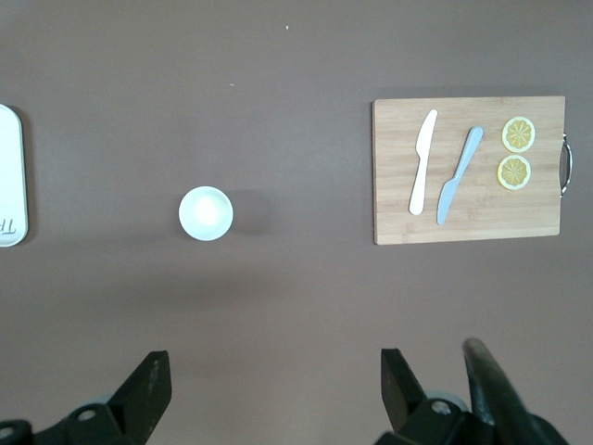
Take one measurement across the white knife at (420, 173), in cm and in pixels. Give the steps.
Real size ~ 16.8 cm
Edges: (414, 214), (429, 112)
Size in the image = sqrt((429 - 414)**2 + (214 - 112)**2) = 103 px
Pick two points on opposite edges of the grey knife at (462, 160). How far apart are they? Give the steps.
Real size ~ 16.6 cm
Edges: (437, 218), (478, 126)
Size in the image = sqrt((478 - 437)**2 + (218 - 126)**2) = 101 px
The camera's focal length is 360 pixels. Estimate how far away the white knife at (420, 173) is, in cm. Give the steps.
Distance from the camera = focal length * real size / size in the image = 360 * 16.8 / 103 = 58.7 cm
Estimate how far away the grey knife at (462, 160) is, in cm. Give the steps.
Distance from the camera = focal length * real size / size in the image = 360 * 16.6 / 101 = 59.2 cm
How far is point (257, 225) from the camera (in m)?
0.597
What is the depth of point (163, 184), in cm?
57.9
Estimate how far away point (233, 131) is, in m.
0.578
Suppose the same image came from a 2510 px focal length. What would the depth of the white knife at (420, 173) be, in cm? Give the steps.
Distance from the camera = focal length * real size / size in the image = 2510 * 16.8 / 103 = 409.4 cm
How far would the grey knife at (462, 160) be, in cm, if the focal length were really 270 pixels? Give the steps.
Distance from the camera = focal length * real size / size in the image = 270 * 16.6 / 101 = 44.4 cm
